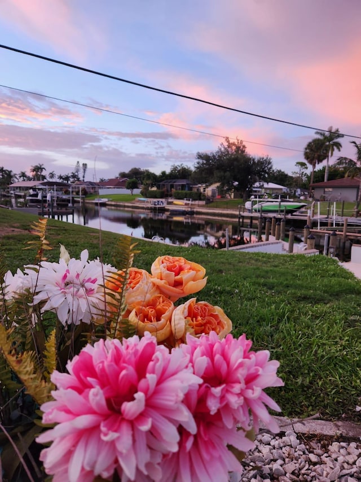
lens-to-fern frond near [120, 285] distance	57.7 centimeters.
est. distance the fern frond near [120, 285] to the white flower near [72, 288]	7.1 centimeters.
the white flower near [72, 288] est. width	12.7 centimeters.
